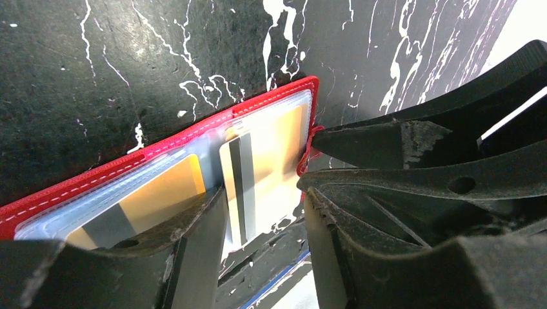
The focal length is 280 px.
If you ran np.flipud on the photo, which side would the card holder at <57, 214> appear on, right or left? left
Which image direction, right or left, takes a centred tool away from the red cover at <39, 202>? right
